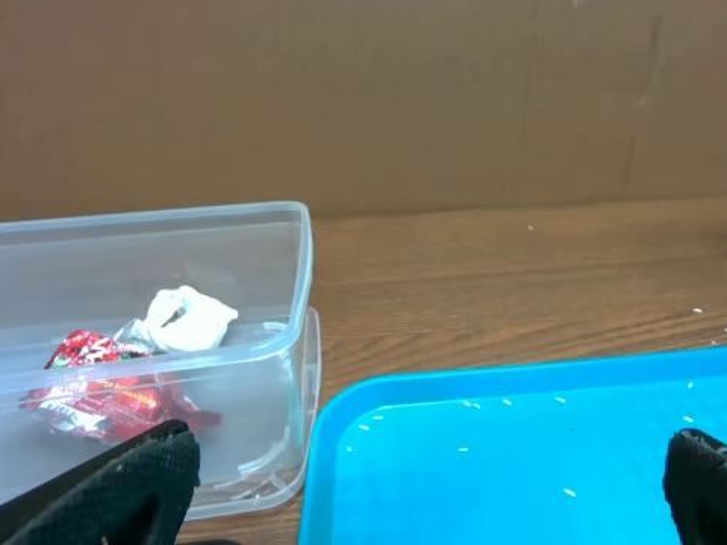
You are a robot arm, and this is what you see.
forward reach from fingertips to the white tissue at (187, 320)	24.3cm
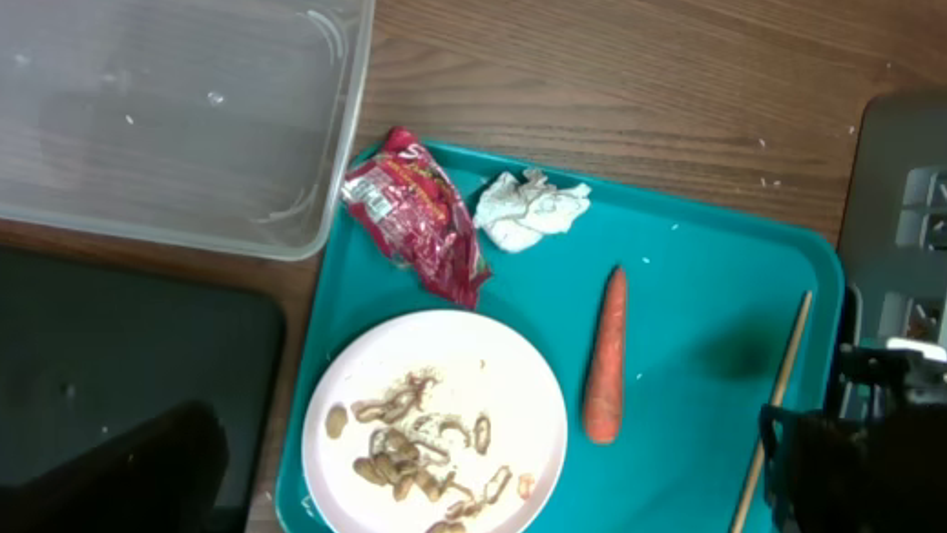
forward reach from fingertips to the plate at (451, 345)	27.4cm
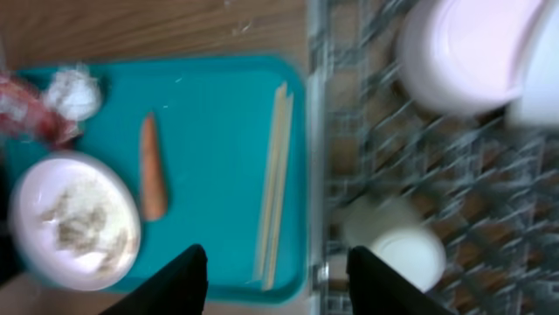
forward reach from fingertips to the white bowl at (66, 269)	22.4cm
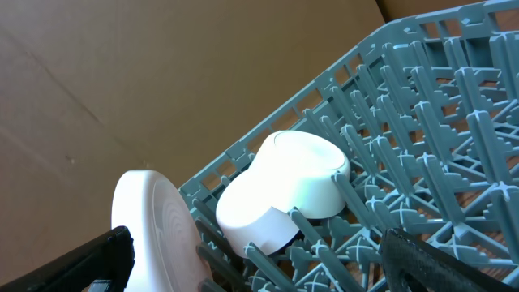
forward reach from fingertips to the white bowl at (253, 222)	14.1cm
